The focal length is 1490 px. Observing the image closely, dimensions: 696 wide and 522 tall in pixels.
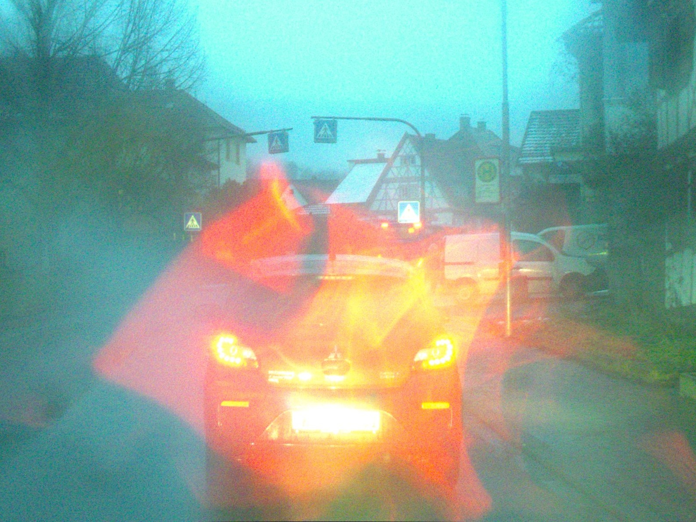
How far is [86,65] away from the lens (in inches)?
1503

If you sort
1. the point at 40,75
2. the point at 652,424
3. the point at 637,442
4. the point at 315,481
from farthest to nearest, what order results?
the point at 40,75, the point at 652,424, the point at 637,442, the point at 315,481

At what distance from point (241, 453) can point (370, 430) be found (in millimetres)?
753

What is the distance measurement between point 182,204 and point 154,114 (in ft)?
80.1

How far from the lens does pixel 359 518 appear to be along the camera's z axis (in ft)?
27.7

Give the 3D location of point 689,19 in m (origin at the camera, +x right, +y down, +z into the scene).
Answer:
(4.89, -3.43, 21.41)

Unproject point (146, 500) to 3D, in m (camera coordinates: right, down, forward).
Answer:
(-1.17, 1.39, 8.65)

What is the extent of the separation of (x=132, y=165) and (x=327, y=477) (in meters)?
43.9

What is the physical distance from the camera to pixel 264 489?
8464 millimetres

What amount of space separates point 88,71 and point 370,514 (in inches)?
1234

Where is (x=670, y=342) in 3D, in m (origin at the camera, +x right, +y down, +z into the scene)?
(3.80, 0.95, 17.65)

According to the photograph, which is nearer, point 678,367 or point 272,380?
point 272,380

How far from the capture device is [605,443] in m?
11.3

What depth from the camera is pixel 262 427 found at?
858 cm

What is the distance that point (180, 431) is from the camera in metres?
8.52

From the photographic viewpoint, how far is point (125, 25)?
127ft

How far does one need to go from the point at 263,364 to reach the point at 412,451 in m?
0.99

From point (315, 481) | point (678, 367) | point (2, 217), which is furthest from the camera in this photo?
point (2, 217)

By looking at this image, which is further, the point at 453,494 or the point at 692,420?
the point at 692,420

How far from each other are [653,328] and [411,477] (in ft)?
41.5

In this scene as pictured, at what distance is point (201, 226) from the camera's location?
6237 centimetres

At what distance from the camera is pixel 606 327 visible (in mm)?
21909

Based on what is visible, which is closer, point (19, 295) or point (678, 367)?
point (678, 367)
